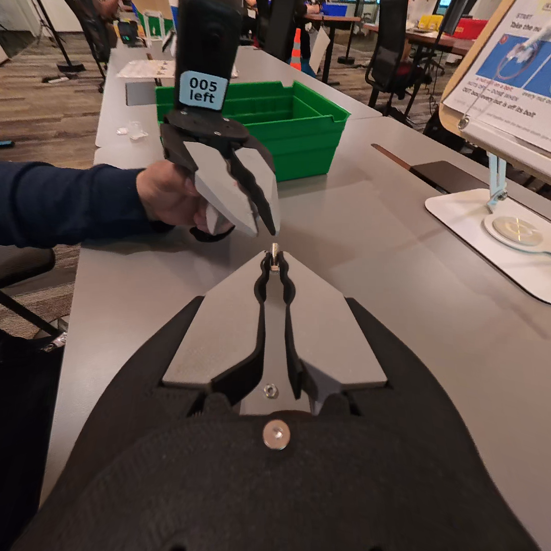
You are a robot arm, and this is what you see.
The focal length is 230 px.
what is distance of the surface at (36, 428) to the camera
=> ~23.3cm
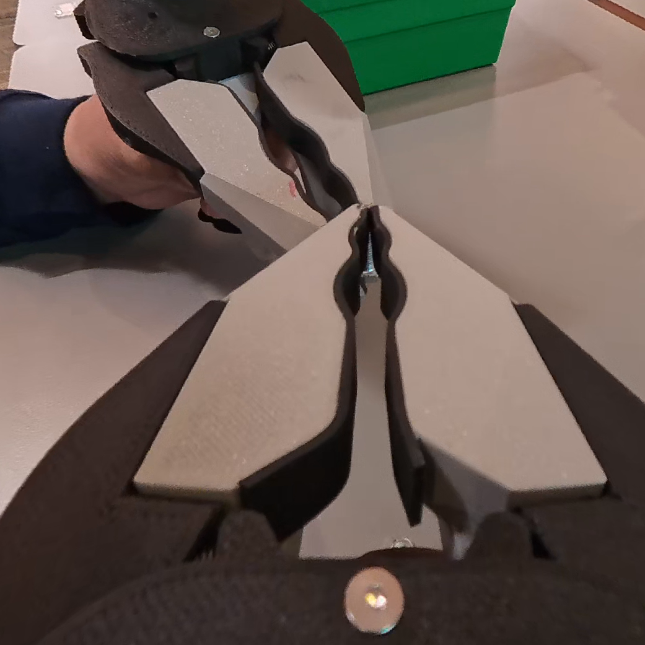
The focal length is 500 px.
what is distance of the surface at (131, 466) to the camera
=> ~7.3cm
